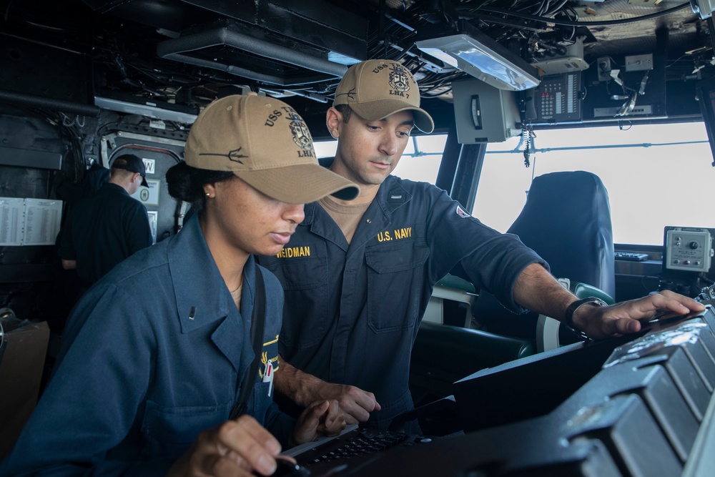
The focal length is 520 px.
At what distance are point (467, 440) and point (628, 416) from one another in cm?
14

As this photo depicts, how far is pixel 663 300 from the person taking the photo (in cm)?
102

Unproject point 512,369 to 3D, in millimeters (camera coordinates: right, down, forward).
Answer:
(287, 242, 963)

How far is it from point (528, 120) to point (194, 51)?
229 centimetres

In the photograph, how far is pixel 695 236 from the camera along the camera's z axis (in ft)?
8.96

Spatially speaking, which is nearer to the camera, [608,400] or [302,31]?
[608,400]

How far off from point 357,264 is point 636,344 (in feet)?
3.31

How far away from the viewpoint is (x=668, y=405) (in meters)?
0.51

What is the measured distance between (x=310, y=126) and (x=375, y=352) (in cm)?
387

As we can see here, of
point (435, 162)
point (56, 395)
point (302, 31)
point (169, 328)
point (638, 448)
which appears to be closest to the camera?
point (638, 448)

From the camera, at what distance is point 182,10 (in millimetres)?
2289

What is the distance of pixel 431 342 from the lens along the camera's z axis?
8.75ft

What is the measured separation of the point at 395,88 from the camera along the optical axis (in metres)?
1.64

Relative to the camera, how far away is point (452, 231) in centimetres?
171

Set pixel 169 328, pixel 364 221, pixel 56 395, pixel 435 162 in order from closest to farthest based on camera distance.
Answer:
pixel 56 395
pixel 169 328
pixel 364 221
pixel 435 162

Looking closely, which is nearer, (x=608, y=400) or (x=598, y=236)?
(x=608, y=400)

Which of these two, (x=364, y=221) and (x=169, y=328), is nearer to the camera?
(x=169, y=328)

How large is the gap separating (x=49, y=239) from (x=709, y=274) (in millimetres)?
4597

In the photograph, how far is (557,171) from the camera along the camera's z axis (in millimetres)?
2969

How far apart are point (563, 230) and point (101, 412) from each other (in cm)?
250

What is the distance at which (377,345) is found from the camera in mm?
1699

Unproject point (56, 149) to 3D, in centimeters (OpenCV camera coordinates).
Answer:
(-242, -72, 419)

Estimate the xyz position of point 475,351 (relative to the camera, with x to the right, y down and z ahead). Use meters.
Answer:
(0.56, 0.54, 2.48)
